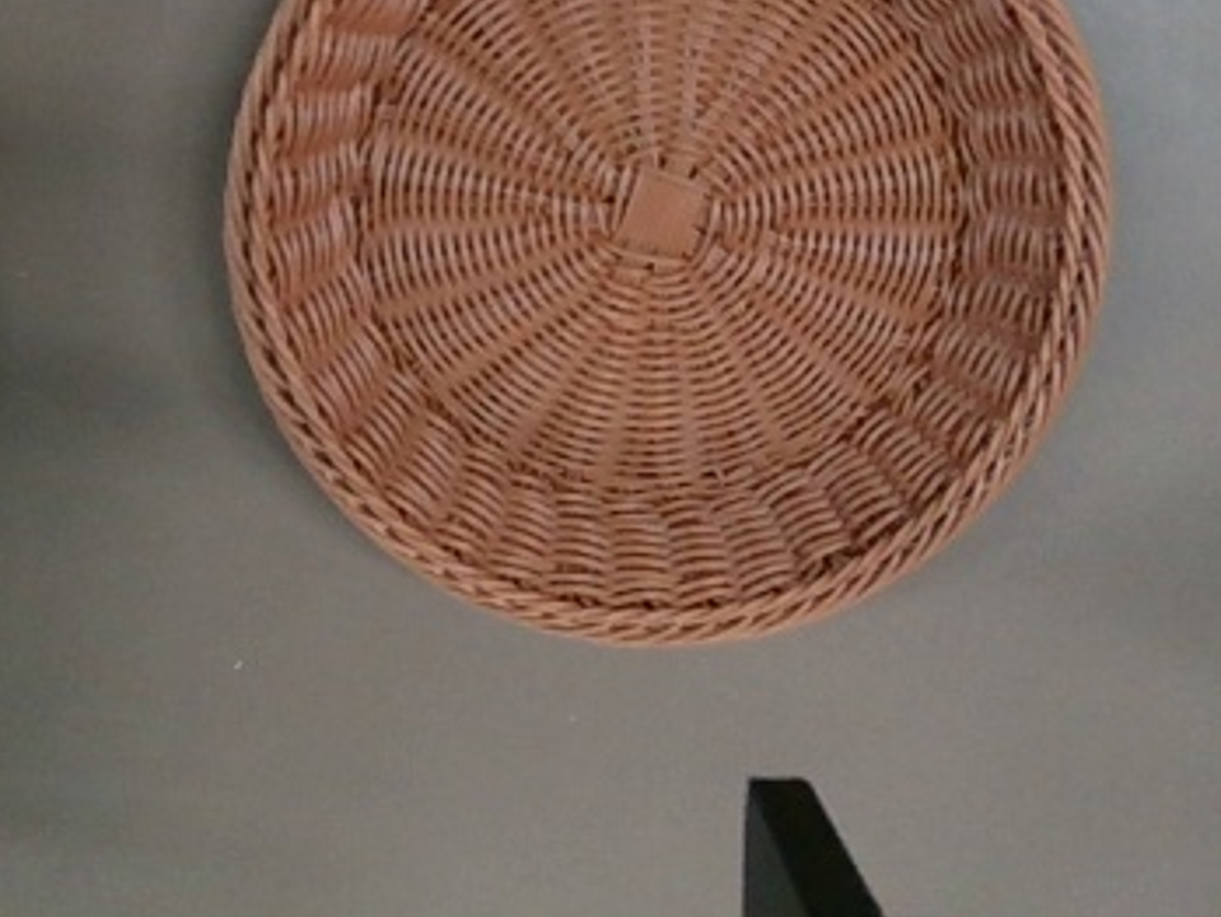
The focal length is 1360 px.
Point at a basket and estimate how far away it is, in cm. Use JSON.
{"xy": [669, 211], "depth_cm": 49.0}
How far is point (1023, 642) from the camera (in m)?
0.540
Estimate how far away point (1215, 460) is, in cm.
52.8
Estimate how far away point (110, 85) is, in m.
0.492
